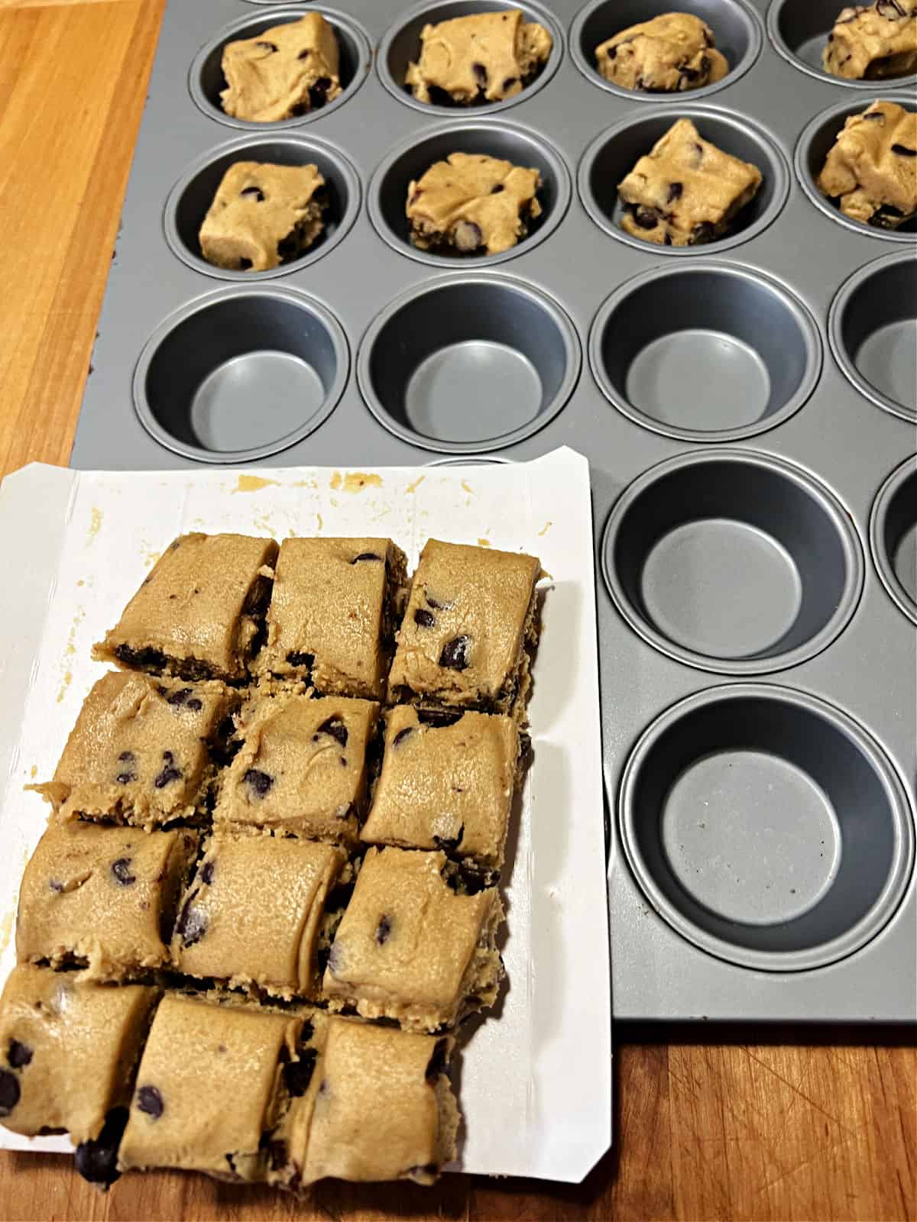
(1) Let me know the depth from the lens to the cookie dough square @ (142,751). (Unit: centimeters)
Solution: Roughly 19.4 cm
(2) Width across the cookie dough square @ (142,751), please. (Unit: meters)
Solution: Roughly 0.026 m
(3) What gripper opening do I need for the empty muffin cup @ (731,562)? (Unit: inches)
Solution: Roughly 2.0 in
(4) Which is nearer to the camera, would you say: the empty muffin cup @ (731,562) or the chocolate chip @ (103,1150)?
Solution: The chocolate chip
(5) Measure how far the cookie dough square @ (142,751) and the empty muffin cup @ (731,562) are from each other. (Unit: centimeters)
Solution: Roughly 12.2 cm
